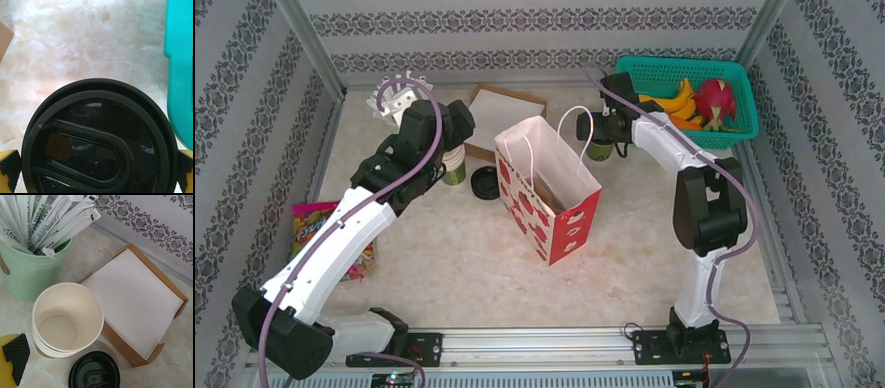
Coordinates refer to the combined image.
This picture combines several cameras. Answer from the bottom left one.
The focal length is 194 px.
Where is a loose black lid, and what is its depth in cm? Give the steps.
Pixel: (94, 372)
Endpoints: (70, 370), (118, 370)
Apparent size = 118 - 70 = 48 px
Real size ~ 8.7 cm
Distance = focal length * real size / apparent size = 194 * 8.7 / 48 = 35.2 cm
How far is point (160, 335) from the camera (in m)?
0.421
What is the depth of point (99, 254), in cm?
51.1
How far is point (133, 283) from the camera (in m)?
0.460
